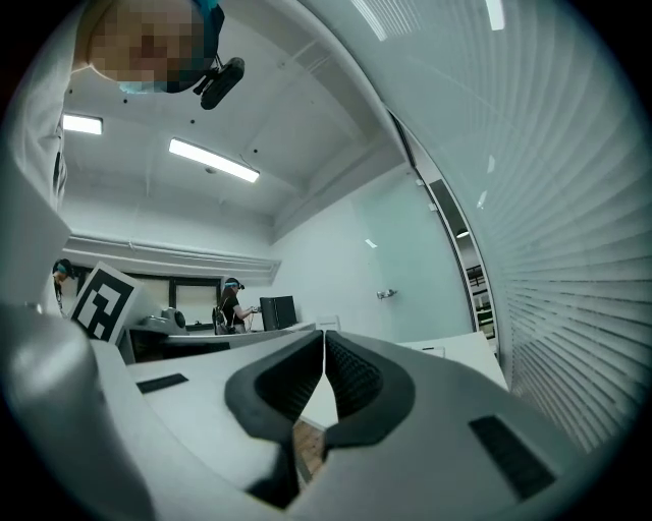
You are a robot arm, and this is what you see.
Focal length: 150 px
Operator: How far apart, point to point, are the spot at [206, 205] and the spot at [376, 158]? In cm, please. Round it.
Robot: 307 centimeters
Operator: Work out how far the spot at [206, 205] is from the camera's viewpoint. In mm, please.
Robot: 2390 millimeters
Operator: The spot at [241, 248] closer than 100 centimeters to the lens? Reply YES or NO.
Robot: NO
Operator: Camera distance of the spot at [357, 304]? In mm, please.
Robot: 1796 millimeters
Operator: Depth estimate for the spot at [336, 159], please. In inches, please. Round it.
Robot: 93 inches
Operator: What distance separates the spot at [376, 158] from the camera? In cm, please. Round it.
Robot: 198 centimeters
